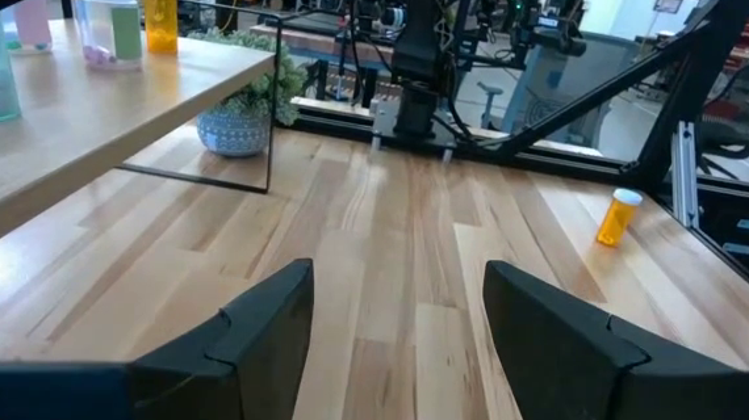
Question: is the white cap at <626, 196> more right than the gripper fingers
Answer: Yes

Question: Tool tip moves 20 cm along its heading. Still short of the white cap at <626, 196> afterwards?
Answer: Yes

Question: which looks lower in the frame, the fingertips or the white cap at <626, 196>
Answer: The fingertips

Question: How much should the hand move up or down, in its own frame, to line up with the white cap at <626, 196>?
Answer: Down: 8.8 cm

